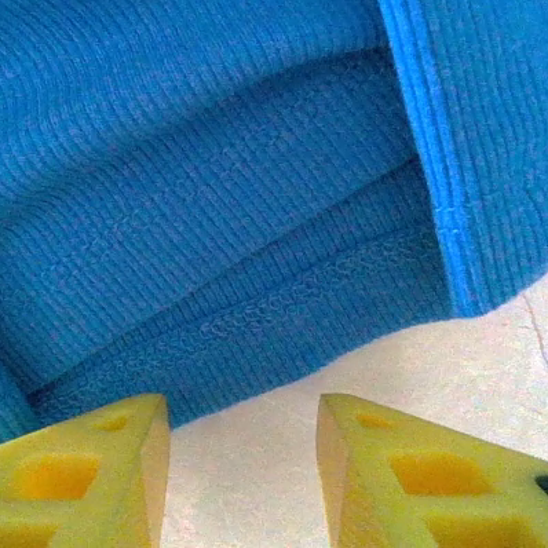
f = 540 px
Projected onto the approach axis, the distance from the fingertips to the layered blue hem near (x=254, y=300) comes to 0.01 meters.
